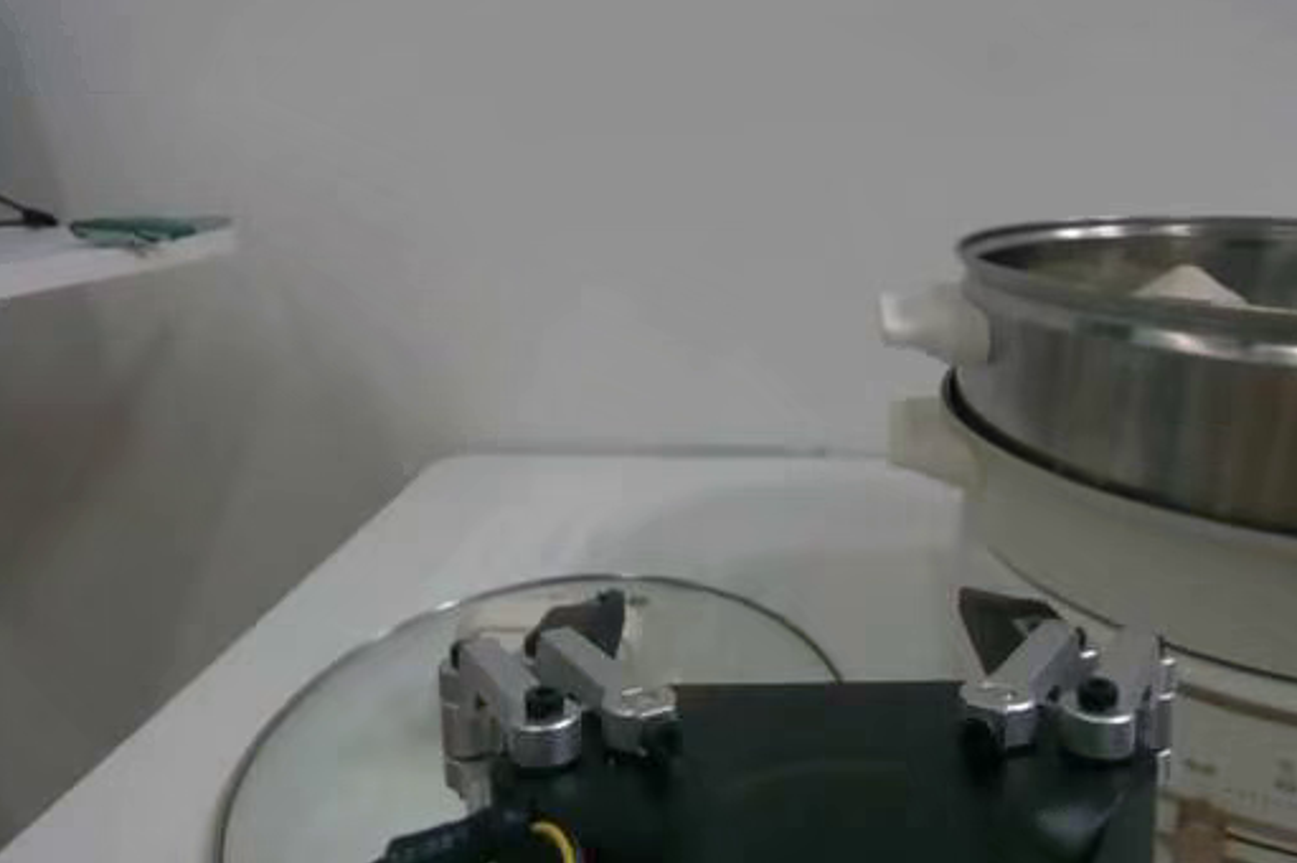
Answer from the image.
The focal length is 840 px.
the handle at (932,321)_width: 2 in
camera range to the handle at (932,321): 14 in
